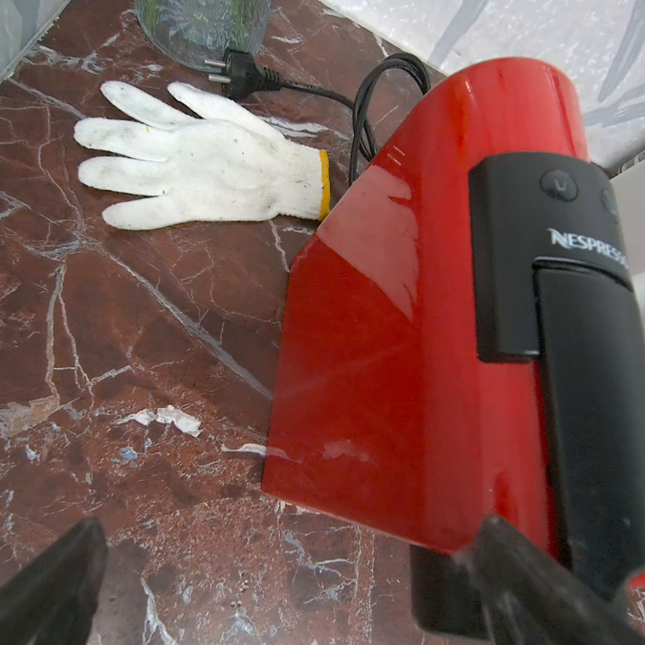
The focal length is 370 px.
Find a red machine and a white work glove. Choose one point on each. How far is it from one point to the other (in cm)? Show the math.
Red machine: pixel (465, 400), depth ≈ 11.5 cm
White work glove: pixel (217, 167), depth ≈ 31.5 cm
Offset in the image plane ≈ 18.9 cm
Depth offset = 31.5 - 11.5 = 20.0 cm
Straight-line distance = sqrt(offset in the image plane^2 + depth offset^2) = sqrt(18.9^2 + 20.0^2) = 27.5 cm
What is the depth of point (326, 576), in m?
0.257
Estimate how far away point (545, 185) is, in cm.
12.5
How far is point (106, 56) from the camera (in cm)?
32.4
